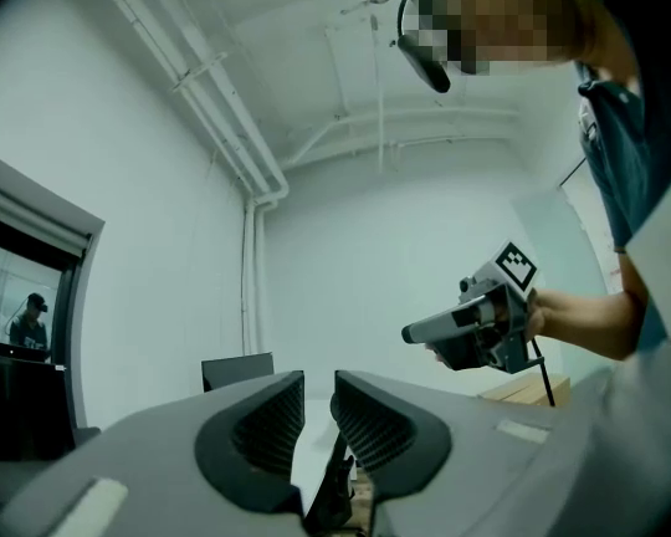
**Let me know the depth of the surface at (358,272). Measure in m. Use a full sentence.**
From the viewpoint of this photo, the surface at (358,272) is 1.75 meters away.

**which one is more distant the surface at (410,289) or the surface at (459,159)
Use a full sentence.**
Looking at the surface at (410,289) and the surface at (459,159), the one further back is the surface at (459,159).

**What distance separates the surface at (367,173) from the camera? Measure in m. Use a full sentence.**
Looking through the camera, the surface at (367,173) is about 2.16 meters away.

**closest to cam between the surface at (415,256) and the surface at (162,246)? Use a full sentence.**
Comparing the surface at (415,256) with the surface at (162,246), the nearer to the camera is the surface at (162,246).

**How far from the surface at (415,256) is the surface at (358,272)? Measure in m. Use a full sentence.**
In the real scene, the surface at (358,272) and the surface at (415,256) are separated by 0.58 meters, point to point.

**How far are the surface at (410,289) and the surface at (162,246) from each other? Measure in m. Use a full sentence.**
The direct distance between the surface at (410,289) and the surface at (162,246) works out to 1.86 meters.

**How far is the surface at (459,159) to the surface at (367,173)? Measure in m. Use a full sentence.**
The estimated distance from the surface at (367,173) to the surface at (459,159) is 1.28 meters.

